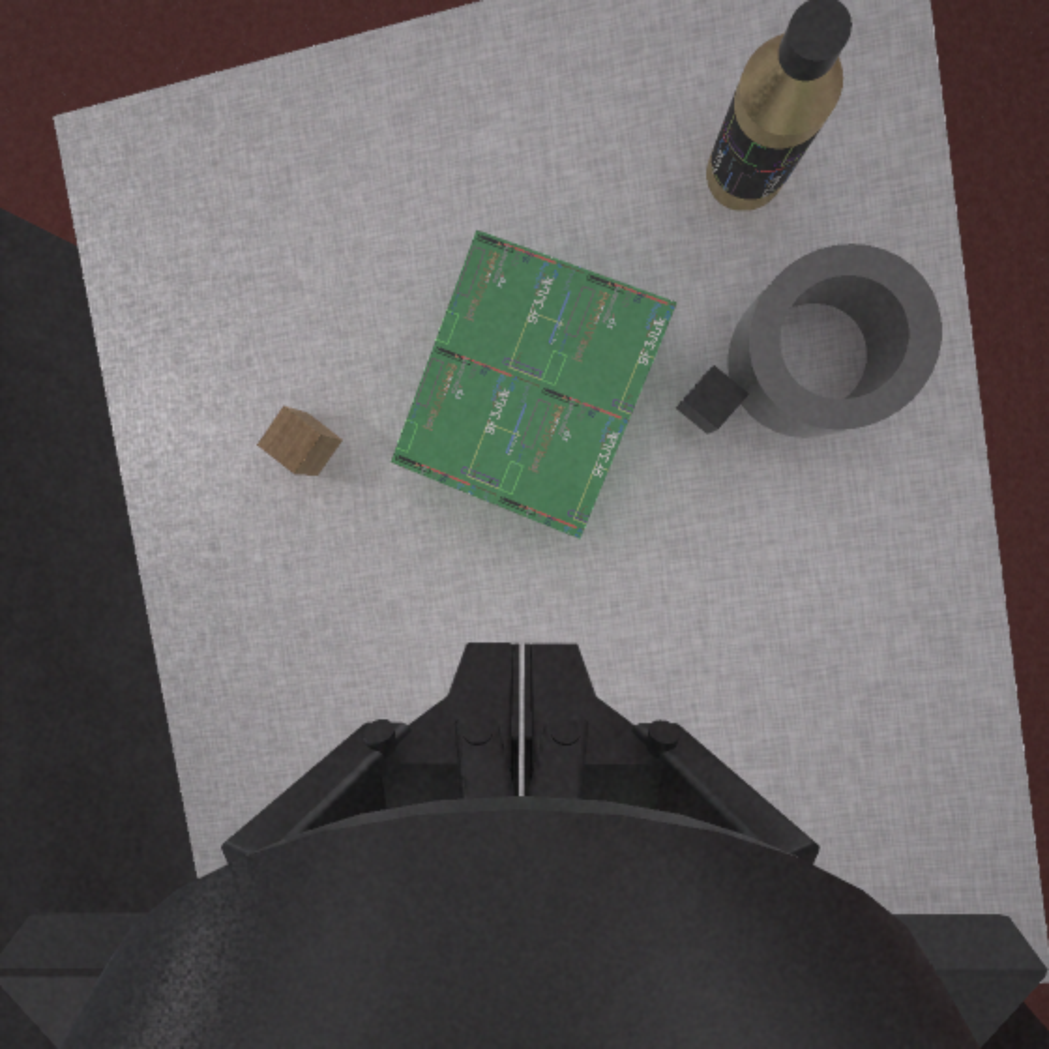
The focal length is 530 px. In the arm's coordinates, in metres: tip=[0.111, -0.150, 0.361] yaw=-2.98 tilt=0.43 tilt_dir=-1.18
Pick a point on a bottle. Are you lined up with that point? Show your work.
Bottle: at (780, 105)
Where the gripper would land: (563, 544)
Offset right in the image: about 0.118 m
Offset up in the image: about 0.248 m
Image right, in the arm's axes = (cos(yaw), sin(yaw)) = (cos(-2.98), sin(-2.98)) = (-0.987, -0.161)
Image up, in the arm's axes = (-sin(yaw), cos(yaw)) = (0.161, -0.987)
Move = offset right * image right + offset up * image up = 0.118 * (-0.987, -0.161) + 0.248 * (0.161, -0.987) = (-0.077, -0.264) m
New position = tip + move = (0.111, -0.150) + (-0.077, -0.264) = (0.034, -0.414) m
Length of the move = sqrt((-0.077)^2 + (-0.264)^2) = 0.275 m
Lined up (within 0.02 m)? 0.275 >= 0.02, so no
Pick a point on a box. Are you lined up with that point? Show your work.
Box: at (532, 383)
Where the gripper would land: (563, 544)
Offset right in the image: about -0.019 m
Offset up in the image: about 0.112 m
Image right, in the arm's axes = (cos(yaw), sin(yaw)) = (cos(-2.98), sin(-2.98)) = (-0.987, -0.161)
Image up, in the arm's axes = (-sin(yaw), cos(yaw)) = (0.161, -0.987)
Move = offset right * image right + offset up * image up = -0.019 * (-0.987, -0.161) + 0.112 * (0.161, -0.987) = (0.037, -0.107) m
New position = tip + move = (0.111, -0.150) + (0.037, -0.107) = (0.148, -0.257) m
Length of the move = sqrt(0.037^2 + (-0.107)^2) = 0.113 m
Lined up (within 0.02 m)? 0.113 >= 0.02, so no
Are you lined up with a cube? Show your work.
Cube: at (712, 399)
Where the gripper would land: (563, 544)
Offset right in the image: about 0.101 m
Offset up in the image: about 0.102 m
Image right, in the arm's axes = (cos(yaw), sin(yaw)) = (cos(-2.98), sin(-2.98)) = (-0.987, -0.161)
Image up, in the arm's axes = (-sin(yaw), cos(yaw)) = (0.161, -0.987)
Move = offset right * image right + offset up * image up = 0.101 * (-0.987, -0.161) + 0.102 * (0.161, -0.987) = (-0.083, -0.117) m
New position = tip + move = (0.111, -0.150) + (-0.083, -0.117) = (0.028, -0.267) m
Length of the move = sqrt((-0.083)^2 + (-0.117)^2) = 0.143 m
Lined up (within 0.02 m)? 0.143 >= 0.02, so no
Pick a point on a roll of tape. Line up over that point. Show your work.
Roll of tape: at (881, 319)
Where the gripper would land: (563, 544)
Offset right in the image: about 0.208 m
Offset up in the image: about 0.153 m
Image right, in the arm's axes = (cos(yaw), sin(yaw)) = (cos(-2.98), sin(-2.98)) = (-0.987, -0.161)
Image up, in the arm's axes = (-sin(yaw), cos(yaw)) = (0.161, -0.987)
Move = offset right * image right + offset up * image up = 0.208 * (-0.987, -0.161) + 0.153 * (0.161, -0.987) = (-0.181, -0.184) m
New position = tip + move = (0.111, -0.150) + (-0.181, -0.184) = (-0.070, -0.334) m
Length of the move = sqrt((-0.181)^2 + (-0.184)^2) = 0.258 m
Already lined up (within 0.02 m)? 0.258 >= 0.02, so no
